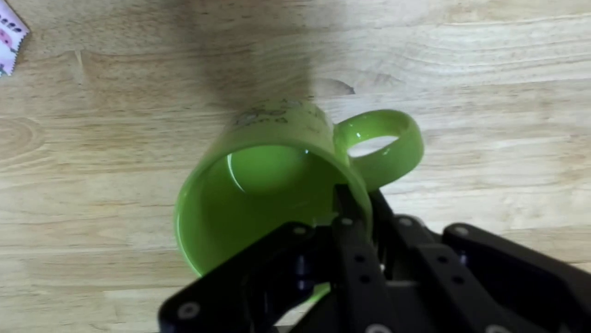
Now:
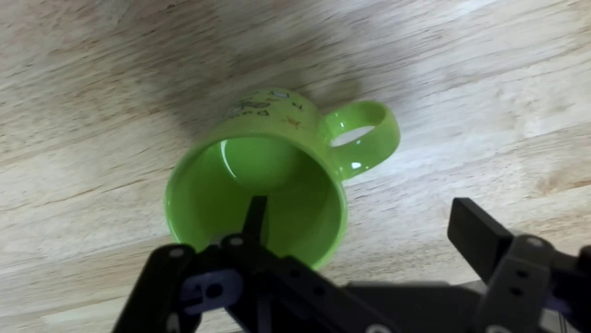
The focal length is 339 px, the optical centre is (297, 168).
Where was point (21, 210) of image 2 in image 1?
[128, 206]
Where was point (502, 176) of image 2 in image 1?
hidden
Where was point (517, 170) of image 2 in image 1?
hidden
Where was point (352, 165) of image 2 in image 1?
moved
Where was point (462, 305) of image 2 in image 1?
on the gripper
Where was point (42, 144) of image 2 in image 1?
[170, 163]
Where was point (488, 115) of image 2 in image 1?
[492, 210]
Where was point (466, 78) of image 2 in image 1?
[486, 185]
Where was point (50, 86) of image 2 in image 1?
[196, 125]
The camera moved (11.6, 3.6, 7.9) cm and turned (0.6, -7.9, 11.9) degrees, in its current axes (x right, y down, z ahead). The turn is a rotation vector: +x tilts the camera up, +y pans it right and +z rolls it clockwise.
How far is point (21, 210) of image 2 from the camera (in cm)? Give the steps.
In image 1: (128, 206)
Lens distortion: small
With the camera's turn undone = (128, 206) rotated by (-0.6, 7.9, -11.9) degrees = (193, 235)
Parallax in x = 193 - 21 = 172 px
Pixels from centre = 193 - 297 = -104 px
Depth = (focal length * move right - pixels from centre * move ahead) / parallax = (339 * 11.6 - (-104) * 7.9) / 172 = (3932.4 - (-821.6)) / 172 = 4754 / 172 = 27.6 cm
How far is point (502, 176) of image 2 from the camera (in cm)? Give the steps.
In image 1: hidden, so can't triangulate
Estimated depth: about 25.1 cm
